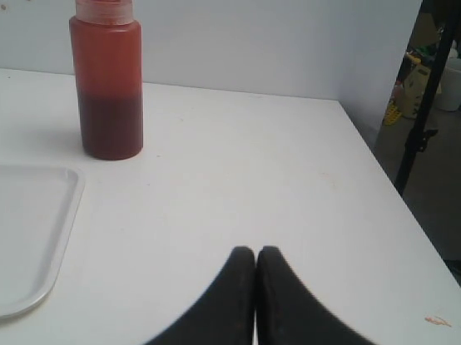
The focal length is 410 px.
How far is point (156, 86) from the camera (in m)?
0.68
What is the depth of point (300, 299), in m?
0.09
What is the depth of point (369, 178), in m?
0.53
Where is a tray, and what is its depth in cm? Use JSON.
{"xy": [30, 201], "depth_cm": 39.5}
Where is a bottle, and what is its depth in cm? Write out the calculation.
Pixel: (106, 35)
Edge pixels: (76, 80), (141, 79)
Apparent size = sqrt((141 - 76)^2 + (80 - 79)^2) = 65 px
True size: about 6.7 cm
Distance from the camera = focal length * true size / apparent size = 410 * 6.7 / 65 = 42.3 cm
